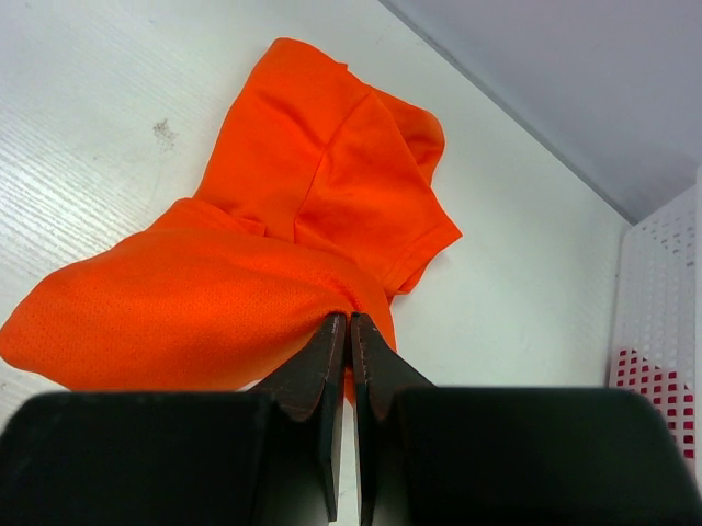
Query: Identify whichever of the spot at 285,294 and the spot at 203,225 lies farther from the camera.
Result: spot at 203,225
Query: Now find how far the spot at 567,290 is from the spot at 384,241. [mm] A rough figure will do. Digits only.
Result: 230
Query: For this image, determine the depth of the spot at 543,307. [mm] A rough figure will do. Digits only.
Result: 413
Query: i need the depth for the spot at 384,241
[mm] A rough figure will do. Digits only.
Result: 323
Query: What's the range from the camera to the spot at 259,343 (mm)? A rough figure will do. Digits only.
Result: 138
